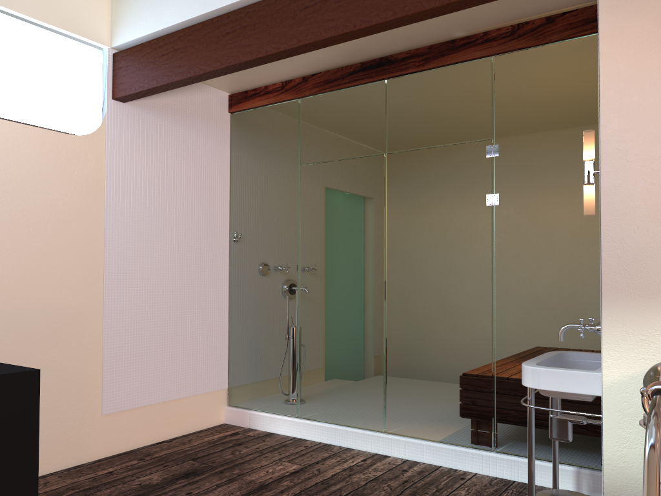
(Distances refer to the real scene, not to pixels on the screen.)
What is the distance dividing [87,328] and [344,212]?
174cm

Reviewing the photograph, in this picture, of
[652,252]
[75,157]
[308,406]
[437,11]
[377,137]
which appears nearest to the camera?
[652,252]

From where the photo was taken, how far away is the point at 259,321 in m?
4.18

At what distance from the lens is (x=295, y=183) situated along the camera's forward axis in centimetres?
402

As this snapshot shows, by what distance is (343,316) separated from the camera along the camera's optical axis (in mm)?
3768

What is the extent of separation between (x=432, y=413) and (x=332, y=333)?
833 millimetres

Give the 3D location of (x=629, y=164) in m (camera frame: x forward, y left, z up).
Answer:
(1.91, -1.00, 0.36)

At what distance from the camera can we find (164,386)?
3.86 m

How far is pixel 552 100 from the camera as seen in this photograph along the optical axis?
3.07m

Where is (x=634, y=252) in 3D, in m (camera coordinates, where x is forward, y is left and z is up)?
(1.89, -1.00, 0.06)

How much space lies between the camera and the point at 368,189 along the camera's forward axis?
12.1 ft

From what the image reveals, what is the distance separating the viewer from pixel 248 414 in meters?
4.21

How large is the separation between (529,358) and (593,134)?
1.33 m

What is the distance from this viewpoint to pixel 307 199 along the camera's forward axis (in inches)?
156

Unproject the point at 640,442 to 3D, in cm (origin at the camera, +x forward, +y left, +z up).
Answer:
(188, -102, -57)

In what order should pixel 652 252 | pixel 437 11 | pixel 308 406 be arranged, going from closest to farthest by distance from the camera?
pixel 652 252
pixel 437 11
pixel 308 406

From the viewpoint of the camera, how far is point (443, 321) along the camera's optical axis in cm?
338

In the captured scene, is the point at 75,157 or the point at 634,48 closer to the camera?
the point at 634,48

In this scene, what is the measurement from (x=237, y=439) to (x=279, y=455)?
0.48 meters

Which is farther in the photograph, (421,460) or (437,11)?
(421,460)

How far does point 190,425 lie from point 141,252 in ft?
4.23

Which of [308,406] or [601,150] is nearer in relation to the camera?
[601,150]

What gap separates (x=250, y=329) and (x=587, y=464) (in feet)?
7.78
